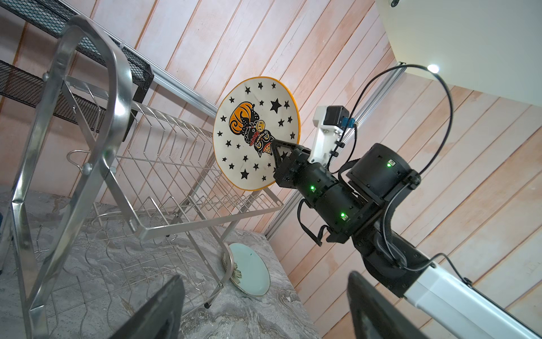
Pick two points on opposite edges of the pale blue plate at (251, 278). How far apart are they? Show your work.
True size ≈ 16.5 cm
Opposite edges: (249, 246), (251, 295)
Size in pixels = √((251 − 249)² + (295 − 246)²) = 49 px
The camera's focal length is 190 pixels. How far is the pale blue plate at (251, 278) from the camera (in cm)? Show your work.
Distance from the camera = focal length × true size ÷ size in pixels = 190 × 16.5 ÷ 49 = 64.0 cm
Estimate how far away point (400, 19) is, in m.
0.596
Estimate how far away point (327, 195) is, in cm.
26.0
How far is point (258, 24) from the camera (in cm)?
49.3
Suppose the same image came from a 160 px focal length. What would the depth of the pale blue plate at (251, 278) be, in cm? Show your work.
Distance from the camera = focal length × true size ÷ size in pixels = 160 × 16.5 ÷ 49 = 53.9 cm
